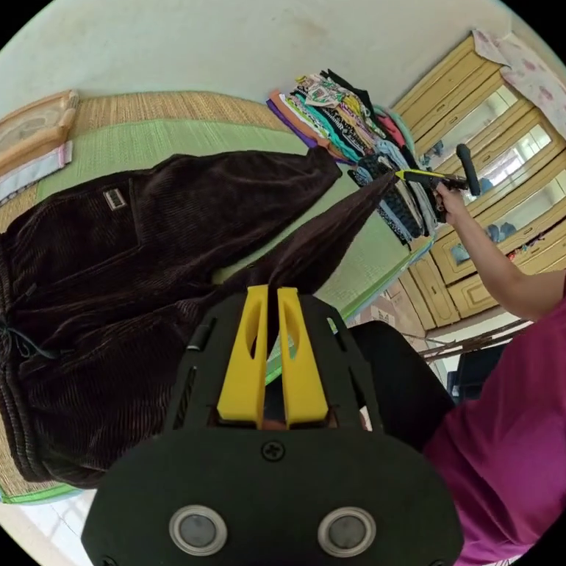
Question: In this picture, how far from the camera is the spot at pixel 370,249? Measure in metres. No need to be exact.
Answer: The spot at pixel 370,249 sits about 0.65m away.

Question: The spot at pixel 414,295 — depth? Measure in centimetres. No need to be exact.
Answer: It's 185cm away.

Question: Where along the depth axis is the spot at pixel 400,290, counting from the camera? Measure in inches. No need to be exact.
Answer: Depth: 73in.

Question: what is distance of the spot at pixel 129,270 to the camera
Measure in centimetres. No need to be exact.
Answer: Looks like 26cm.

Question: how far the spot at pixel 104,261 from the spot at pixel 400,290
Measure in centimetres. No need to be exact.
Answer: My estimate is 217cm.

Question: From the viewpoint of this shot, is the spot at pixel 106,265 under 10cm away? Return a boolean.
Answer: false

